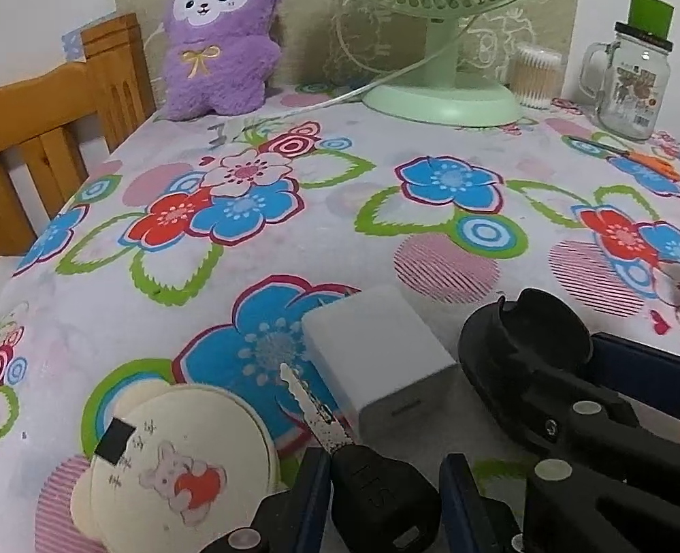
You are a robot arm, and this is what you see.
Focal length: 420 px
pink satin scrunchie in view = NO
camera-nearest of the point at <188, 86> and the point at <55, 201> = the point at <188, 86>
the point at <130, 95> depth from viewpoint = 46.0 centimetres
depth to the key = 9.4 centimetres
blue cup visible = NO
